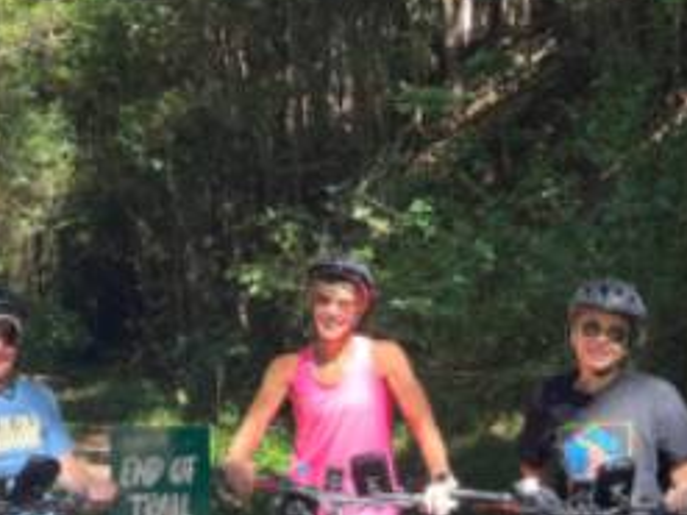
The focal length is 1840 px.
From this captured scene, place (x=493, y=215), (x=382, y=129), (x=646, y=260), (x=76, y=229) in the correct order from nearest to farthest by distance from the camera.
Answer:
(x=646, y=260)
(x=493, y=215)
(x=382, y=129)
(x=76, y=229)

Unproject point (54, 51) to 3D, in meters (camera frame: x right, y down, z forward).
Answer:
(-3.12, -2.23, 19.83)

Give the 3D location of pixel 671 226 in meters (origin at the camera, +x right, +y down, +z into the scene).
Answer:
(2.25, -0.21, 12.98)

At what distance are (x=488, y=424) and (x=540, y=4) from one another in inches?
231

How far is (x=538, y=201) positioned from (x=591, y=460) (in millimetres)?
9883

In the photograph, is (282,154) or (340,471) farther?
(282,154)

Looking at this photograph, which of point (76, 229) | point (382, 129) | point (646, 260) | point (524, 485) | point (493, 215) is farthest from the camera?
point (76, 229)

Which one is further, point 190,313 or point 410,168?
point 190,313

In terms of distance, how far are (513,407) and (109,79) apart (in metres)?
7.82

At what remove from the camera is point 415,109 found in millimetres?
16692

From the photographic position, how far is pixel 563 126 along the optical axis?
685 inches

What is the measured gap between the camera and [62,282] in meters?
22.3

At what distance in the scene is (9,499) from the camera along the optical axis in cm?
522

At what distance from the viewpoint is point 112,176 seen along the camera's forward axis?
20795 mm

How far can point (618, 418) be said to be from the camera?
5.65 metres

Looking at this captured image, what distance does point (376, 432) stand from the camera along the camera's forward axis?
18.9ft

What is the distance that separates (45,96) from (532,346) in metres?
8.61

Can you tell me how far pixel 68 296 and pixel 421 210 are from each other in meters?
8.50

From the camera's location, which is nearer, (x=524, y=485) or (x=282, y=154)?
(x=524, y=485)

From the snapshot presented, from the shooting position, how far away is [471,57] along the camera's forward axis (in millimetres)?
18612

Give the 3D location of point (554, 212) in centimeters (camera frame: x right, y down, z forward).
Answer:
(169, -35, 1505)

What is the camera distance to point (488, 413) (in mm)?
14442

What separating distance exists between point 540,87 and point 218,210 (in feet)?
13.5
